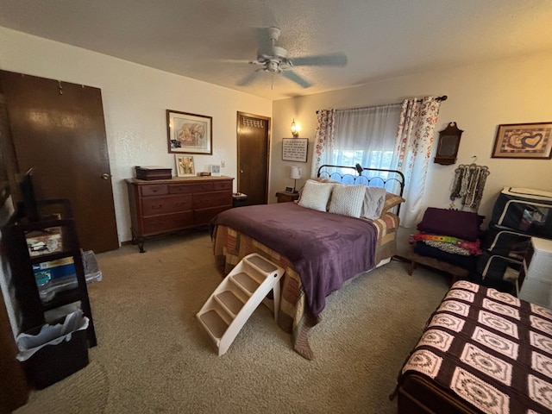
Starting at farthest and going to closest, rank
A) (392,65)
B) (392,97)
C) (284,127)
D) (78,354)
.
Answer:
(284,127), (392,97), (392,65), (78,354)

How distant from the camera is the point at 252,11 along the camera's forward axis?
1717mm

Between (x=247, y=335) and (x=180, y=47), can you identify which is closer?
(x=247, y=335)

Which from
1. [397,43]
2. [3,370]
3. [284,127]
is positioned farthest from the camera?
[284,127]

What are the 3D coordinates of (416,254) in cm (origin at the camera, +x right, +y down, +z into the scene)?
(167, 57, 270)

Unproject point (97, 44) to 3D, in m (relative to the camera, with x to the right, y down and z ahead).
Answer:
(-1.91, -1.74, 2.43)

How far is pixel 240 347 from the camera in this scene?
164cm

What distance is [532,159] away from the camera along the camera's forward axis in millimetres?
2283

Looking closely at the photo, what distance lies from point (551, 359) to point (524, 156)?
2.16 m

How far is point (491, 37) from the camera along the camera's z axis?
1934mm

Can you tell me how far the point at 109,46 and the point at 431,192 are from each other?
4.15 metres

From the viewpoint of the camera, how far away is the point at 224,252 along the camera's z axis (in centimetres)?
254

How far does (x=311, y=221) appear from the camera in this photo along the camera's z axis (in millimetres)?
2361

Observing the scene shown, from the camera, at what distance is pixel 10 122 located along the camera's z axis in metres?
2.24

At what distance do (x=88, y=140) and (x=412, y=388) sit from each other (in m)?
3.63

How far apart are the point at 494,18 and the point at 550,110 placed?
1.22 metres

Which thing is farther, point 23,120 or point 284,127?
point 284,127

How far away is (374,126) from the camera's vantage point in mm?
3281

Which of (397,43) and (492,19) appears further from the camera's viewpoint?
(397,43)

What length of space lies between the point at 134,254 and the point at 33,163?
142 cm

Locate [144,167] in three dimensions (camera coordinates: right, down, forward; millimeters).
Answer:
(-1766, -527, 3043)

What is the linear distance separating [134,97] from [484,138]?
4288 mm

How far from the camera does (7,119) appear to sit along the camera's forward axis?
222cm
